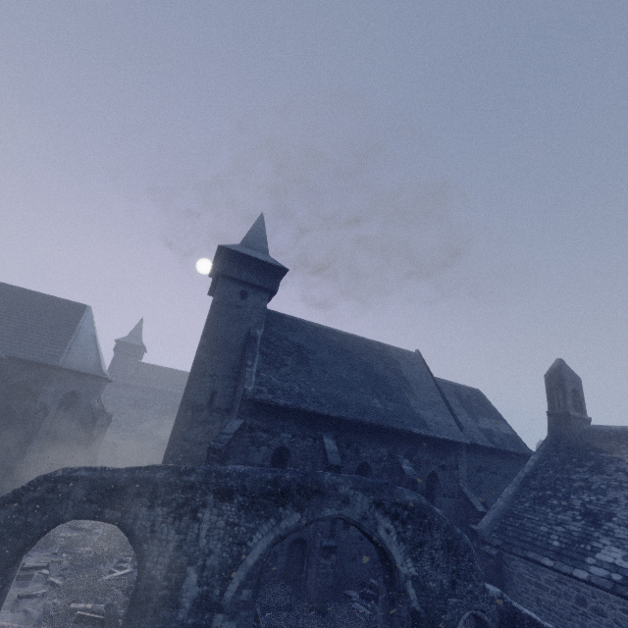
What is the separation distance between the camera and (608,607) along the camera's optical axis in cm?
1055

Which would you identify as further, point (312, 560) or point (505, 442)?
point (505, 442)

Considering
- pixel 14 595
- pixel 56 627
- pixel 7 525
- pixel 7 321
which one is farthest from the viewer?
pixel 7 321

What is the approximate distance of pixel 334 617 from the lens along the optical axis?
10.8 m

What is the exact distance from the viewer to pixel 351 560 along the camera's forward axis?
14.0 metres

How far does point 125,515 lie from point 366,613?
10034 millimetres

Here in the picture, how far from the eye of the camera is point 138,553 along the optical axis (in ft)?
27.1

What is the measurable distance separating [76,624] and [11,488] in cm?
1121

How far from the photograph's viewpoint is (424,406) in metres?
19.2

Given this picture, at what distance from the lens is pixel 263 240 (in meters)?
21.3

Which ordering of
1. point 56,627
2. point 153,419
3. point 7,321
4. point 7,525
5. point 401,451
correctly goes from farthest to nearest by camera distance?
1. point 153,419
2. point 7,321
3. point 401,451
4. point 56,627
5. point 7,525

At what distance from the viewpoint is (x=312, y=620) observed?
410 inches

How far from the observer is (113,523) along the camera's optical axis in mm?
8312

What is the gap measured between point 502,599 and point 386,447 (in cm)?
674

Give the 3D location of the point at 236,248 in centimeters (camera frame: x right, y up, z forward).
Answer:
(-465, 394, 1897)

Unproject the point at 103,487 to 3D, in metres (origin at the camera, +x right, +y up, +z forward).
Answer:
(-5.70, -4.69, 8.51)

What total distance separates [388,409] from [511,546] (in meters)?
7.62

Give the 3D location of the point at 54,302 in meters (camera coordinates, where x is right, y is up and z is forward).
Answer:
(-17.96, 0.78, 21.73)

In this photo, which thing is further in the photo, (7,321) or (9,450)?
(7,321)

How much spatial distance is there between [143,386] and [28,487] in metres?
33.0

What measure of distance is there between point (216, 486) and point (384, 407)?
1066 centimetres

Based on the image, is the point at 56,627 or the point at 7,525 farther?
the point at 56,627

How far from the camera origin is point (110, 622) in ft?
27.6
